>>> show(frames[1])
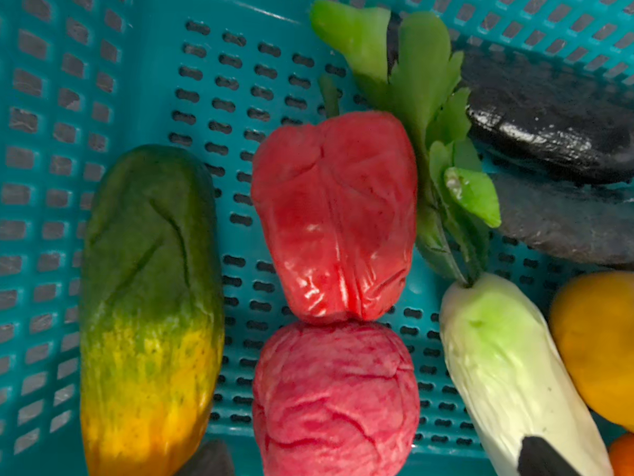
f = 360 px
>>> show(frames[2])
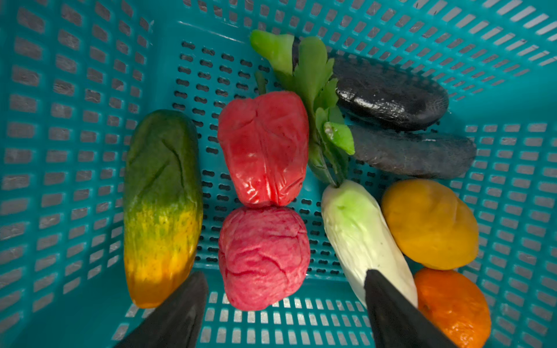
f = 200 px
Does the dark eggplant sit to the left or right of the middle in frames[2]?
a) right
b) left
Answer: a
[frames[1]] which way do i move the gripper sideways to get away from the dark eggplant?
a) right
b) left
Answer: b
